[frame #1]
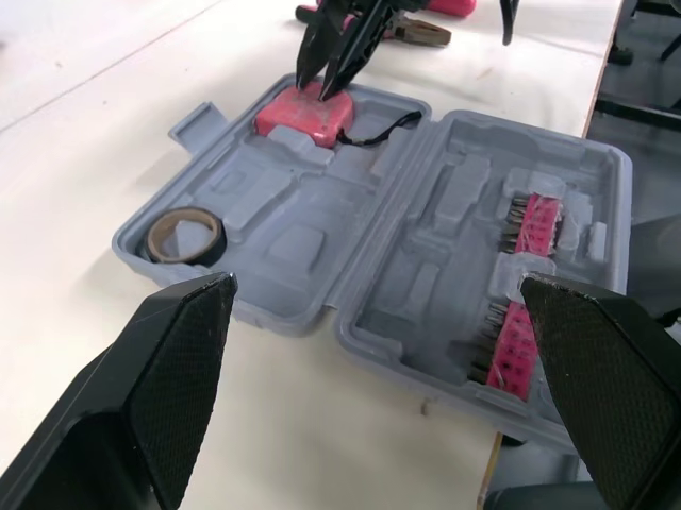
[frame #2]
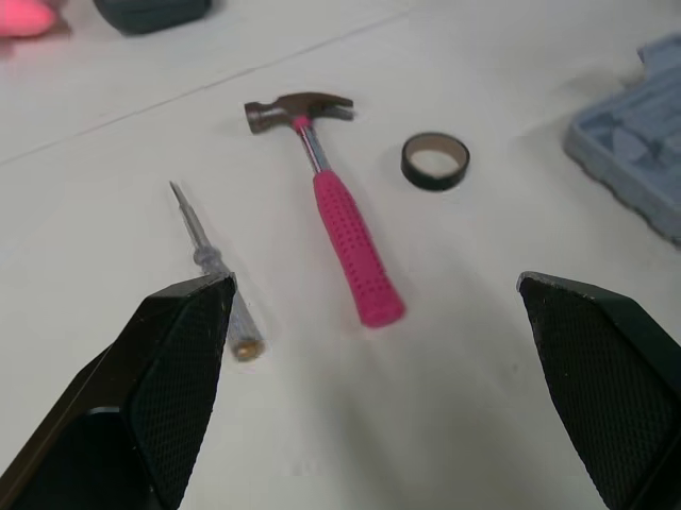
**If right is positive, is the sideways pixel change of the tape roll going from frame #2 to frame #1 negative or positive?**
Negative

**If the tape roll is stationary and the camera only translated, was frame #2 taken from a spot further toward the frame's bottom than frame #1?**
Yes

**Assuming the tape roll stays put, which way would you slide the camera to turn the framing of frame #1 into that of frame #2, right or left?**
Left

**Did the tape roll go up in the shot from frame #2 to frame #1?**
No

